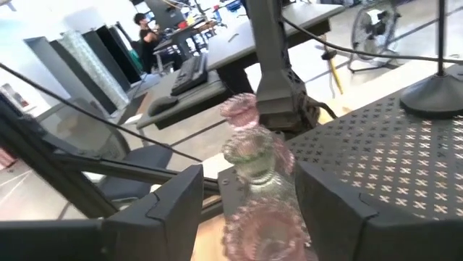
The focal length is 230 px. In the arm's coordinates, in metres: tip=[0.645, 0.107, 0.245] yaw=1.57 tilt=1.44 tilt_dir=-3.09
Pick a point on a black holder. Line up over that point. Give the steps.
Black holder: pixel (441, 91)
Where the gripper would land: (269, 207)
Error right in the image: about 0.184 m
Error up in the image: about 0.138 m
Image right, in the arm's axes = (cos(yaw), sin(yaw)) = (cos(1.57), sin(1.57)) = (0.001, 1.000)
Image up, in the arm's axes = (-sin(yaw), cos(yaw)) = (-1.000, 0.001)
Move = error right * image right + error up * image up = 0.184 * (0.001, 1.000) + 0.138 * (-1.000, 0.001) = (-0.138, 0.184) m
Target = tip + move = (0.645, 0.107) + (-0.138, 0.184) = (0.507, 0.291) m
Length of the move = sqrt((-0.138)^2 + 0.184^2) = 0.230 m
Lined up before the move (within 0.02 m)? 0.230 >= 0.02, so no
